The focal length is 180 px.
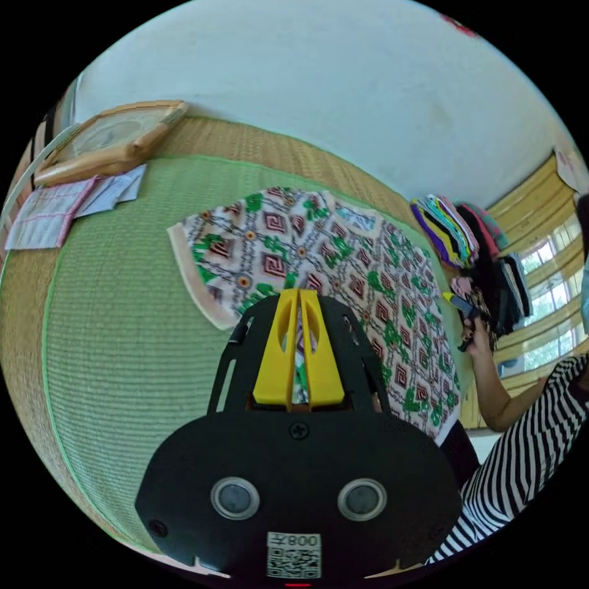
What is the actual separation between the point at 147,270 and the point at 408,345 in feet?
1.94

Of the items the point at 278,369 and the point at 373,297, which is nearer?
the point at 278,369

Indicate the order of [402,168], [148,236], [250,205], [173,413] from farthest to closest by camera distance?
[402,168] → [250,205] → [148,236] → [173,413]

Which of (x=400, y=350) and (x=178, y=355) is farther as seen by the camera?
(x=400, y=350)

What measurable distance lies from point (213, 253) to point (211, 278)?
45 mm

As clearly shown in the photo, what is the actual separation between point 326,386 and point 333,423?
1.8 cm

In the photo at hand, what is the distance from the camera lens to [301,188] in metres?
0.44

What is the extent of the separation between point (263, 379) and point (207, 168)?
1.553 ft

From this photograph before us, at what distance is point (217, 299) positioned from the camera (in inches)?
9.75

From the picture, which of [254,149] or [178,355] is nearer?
[178,355]

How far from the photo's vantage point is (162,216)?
0.830 ft

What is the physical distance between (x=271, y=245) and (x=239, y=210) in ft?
0.33

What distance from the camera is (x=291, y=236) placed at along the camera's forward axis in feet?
1.16

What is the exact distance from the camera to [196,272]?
24.8cm

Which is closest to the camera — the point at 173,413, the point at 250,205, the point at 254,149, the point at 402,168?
the point at 173,413

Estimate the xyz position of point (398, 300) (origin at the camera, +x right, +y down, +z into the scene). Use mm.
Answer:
(298, 16, 454)

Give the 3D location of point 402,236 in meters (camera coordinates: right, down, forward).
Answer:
(0.452, -0.248, 0.639)

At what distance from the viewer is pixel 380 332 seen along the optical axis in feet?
1.23

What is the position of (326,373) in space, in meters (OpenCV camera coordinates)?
(0.014, 0.034, 0.069)

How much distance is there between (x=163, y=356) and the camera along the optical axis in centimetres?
19.1

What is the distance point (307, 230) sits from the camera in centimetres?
38.0

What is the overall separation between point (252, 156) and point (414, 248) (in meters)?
0.73

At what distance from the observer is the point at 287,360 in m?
0.07
